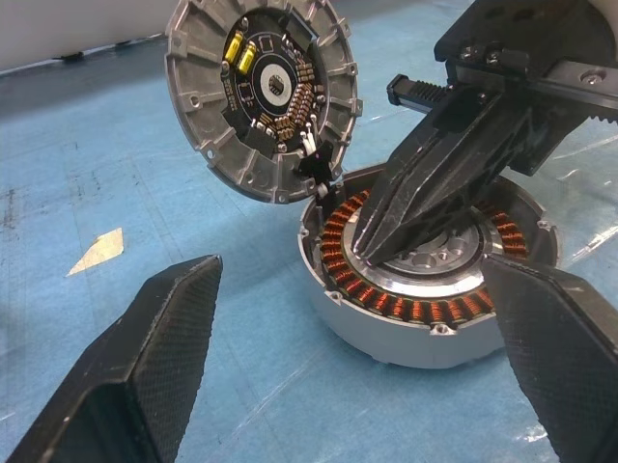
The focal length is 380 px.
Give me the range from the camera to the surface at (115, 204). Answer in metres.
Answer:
0.25
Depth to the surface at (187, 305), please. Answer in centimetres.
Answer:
8
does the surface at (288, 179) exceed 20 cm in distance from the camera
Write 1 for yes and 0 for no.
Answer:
0
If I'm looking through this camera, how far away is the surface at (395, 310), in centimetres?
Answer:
12
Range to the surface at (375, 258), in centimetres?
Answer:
14
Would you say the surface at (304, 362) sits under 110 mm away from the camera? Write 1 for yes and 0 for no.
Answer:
0
